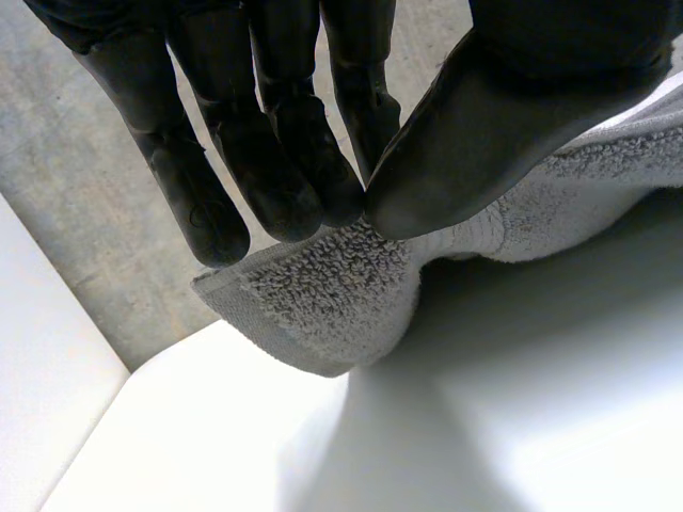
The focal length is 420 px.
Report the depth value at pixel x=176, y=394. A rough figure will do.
About 0.43 metres
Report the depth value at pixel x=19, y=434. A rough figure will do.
About 0.36 metres
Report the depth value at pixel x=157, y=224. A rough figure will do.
About 0.56 metres
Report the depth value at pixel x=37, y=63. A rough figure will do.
About 0.50 metres
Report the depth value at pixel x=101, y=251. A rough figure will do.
About 0.55 metres
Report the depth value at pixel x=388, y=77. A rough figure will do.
About 0.58 metres
